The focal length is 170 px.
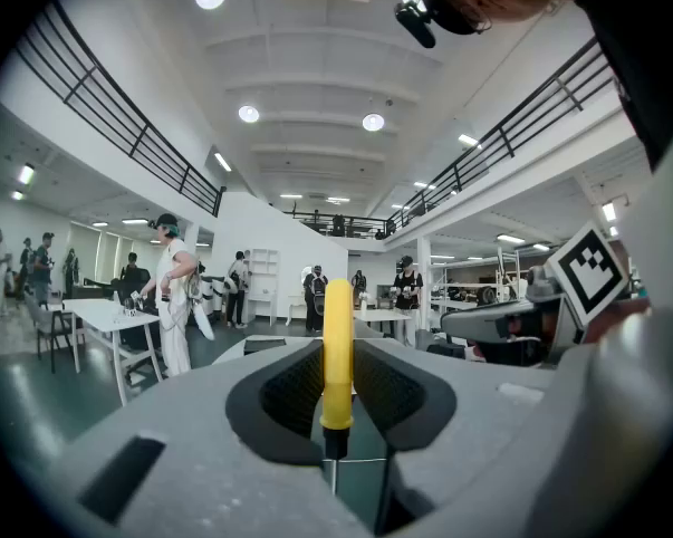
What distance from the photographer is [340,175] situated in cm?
734.5

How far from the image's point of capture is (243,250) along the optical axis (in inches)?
171.41

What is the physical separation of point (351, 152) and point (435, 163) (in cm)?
344.7

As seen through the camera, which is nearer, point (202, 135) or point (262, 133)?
point (202, 135)

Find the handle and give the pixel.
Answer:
[337, 351]

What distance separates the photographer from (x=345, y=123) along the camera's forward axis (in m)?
4.57

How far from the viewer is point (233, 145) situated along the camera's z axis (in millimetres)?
4395

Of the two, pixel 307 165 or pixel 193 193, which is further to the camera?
pixel 307 165

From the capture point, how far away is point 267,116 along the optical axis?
410.5 centimetres

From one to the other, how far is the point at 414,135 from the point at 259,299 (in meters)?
7.03

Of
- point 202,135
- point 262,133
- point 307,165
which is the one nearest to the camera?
point 202,135

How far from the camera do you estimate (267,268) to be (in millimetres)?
4390

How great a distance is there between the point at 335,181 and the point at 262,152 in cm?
365.2

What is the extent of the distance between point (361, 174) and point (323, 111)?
3523 millimetres

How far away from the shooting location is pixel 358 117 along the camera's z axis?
4.33 meters

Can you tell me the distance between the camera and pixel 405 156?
5.21 meters

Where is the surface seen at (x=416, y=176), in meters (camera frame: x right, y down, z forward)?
(3.529, -4.001, 6.328)

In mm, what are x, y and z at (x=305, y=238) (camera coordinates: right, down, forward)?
(-892, -872, 4688)
